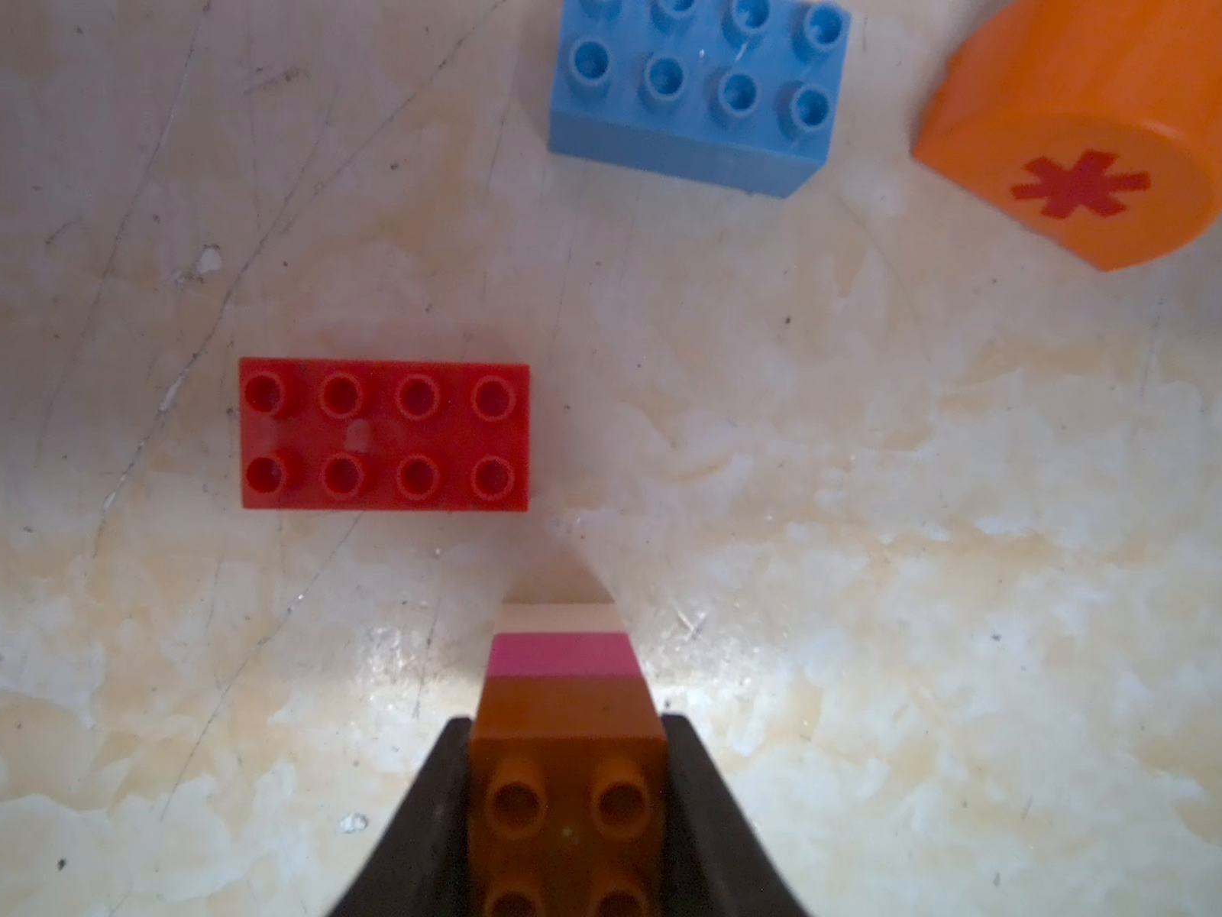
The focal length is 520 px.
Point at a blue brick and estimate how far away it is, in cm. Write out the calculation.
Position in the image: (751, 59)
Edge pixels: (557, 64), (835, 104)
Size in the image = √((835 - 557)² + (104 - 64)²) = 281 px
Real size ≈ 6.1 cm
Distance = focal length × real size / size in the image = 520 × 6.1 / 281 = 11.3 cm
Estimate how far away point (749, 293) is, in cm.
13.6
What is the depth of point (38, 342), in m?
0.128
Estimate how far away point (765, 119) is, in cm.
11.5
